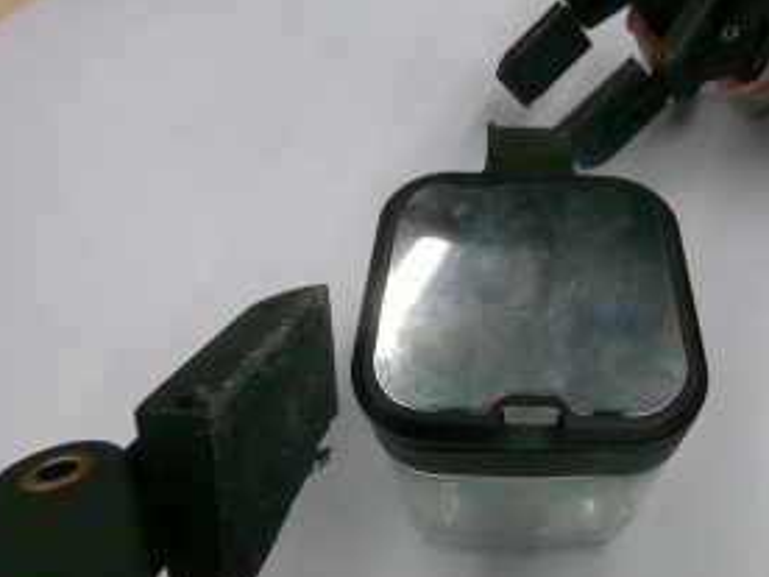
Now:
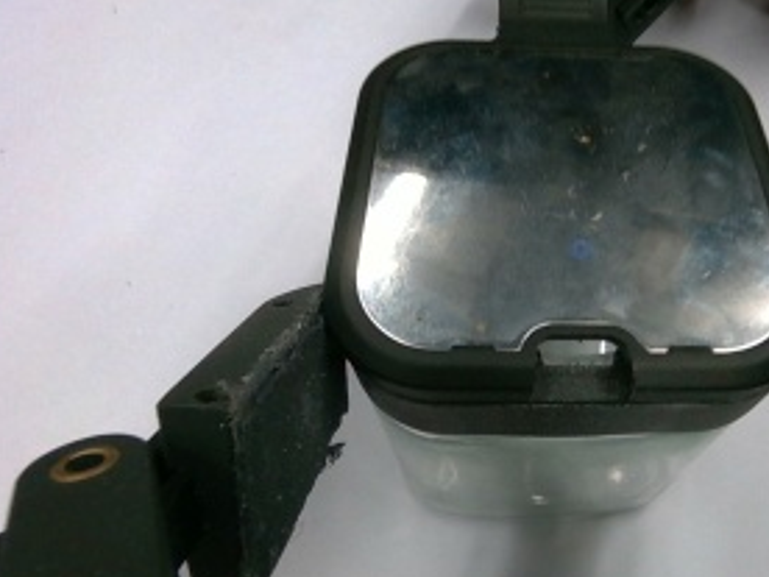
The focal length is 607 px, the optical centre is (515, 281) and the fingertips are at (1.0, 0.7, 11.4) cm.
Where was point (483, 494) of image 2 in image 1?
[471, 526]
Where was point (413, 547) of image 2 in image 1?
[415, 573]
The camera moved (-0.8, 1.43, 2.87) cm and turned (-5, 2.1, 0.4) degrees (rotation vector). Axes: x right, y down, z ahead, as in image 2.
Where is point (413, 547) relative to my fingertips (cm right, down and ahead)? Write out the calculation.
Match in image 1: (415, 573)
Lens distortion: too large to triangulate
Depth: about 15.2 cm
Right of the camera = (x - centre x) * depth / focal length = (413 - 515) * 15.2 / 607 = -2.6 cm
Down from the camera = (y - centre y) * depth / focal length = (547 - 281) * 15.2 / 607 = 6.7 cm
From the fingertips = (right, down, depth) - fingertips = (-2.6, 6.7, 15.2) - (1.0, 0.7, 11.4) = (-3.6, 6.0, 3.8) cm
Between the fingers? no
